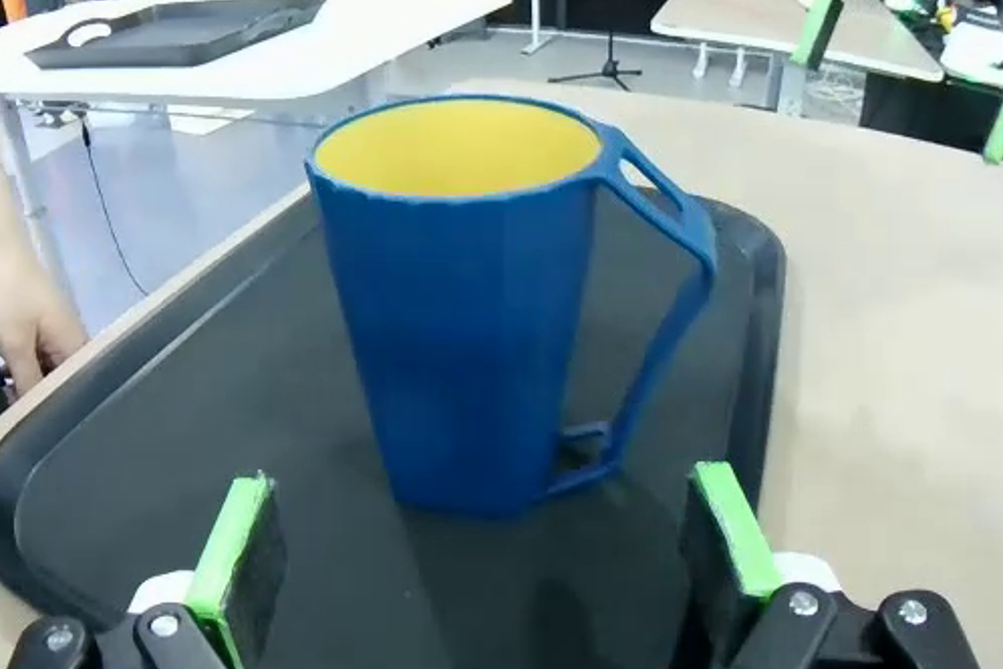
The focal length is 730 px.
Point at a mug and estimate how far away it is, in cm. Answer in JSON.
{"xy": [478, 299], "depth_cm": 17.6}
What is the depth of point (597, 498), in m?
0.23
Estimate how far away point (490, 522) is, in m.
0.23
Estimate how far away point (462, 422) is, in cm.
20.2
